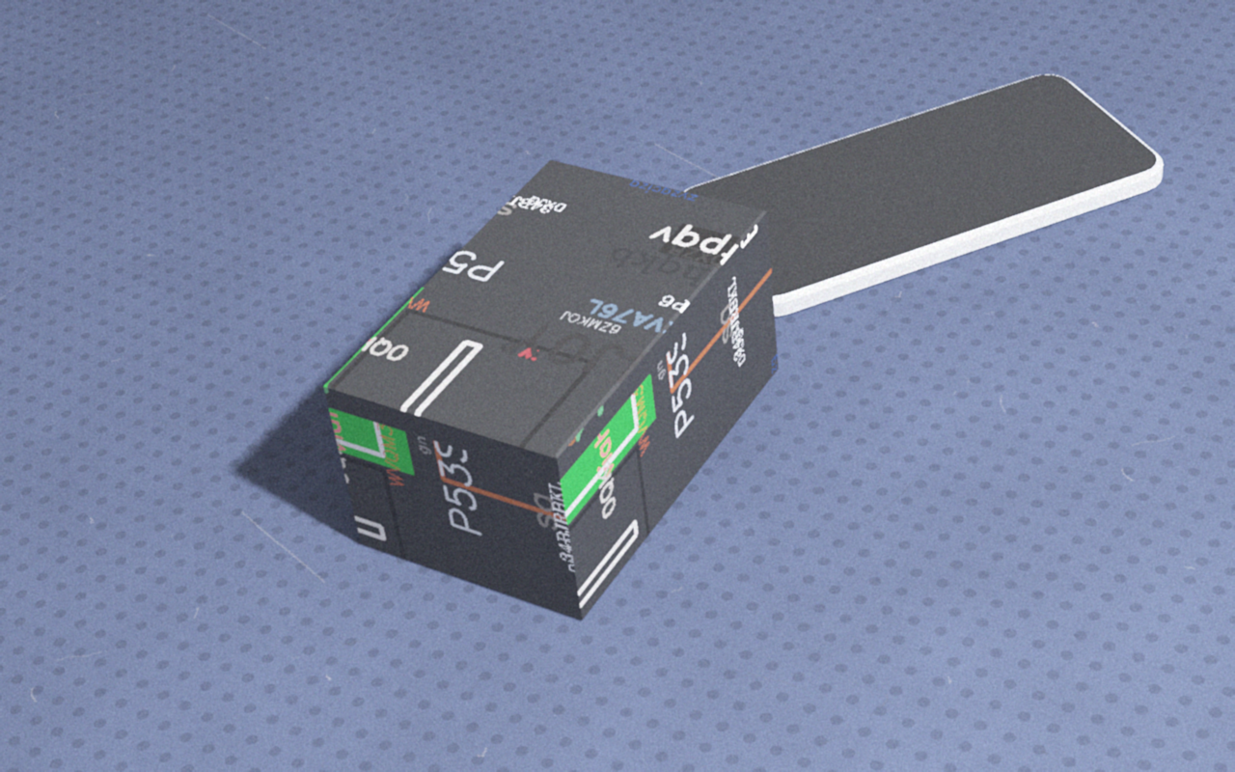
> Which sits further from the lens, the phone at (936, 186) or point (645, 261)?
The phone at (936, 186)
> Which of the box at (558, 384) and point (767, 185) is at the greater distance from the camera?
Point (767, 185)
> So how far away from us is point (934, 113) in this picture (millimeters)? Don't use digits.
Seven hundred seventy millimetres
> From the camera's point of view, how much farther is point (360, 345) than point (864, 757) (millimeters)? Don't use digits.
One hundred fifty-six millimetres
> What's the 3D distance the box at (558, 384) to the phone at (936, 186) (millimeters)? Don't use digits.
Two hundred two millimetres
> Compute the depth of point (623, 288) in camera coordinates. (Unit: millimeters) Don't use digits.
Six hundred twenty millimetres
> Camera-to-point (844, 372) range (millimeters)? Don't use digits.
Six hundred seventy-seven millimetres
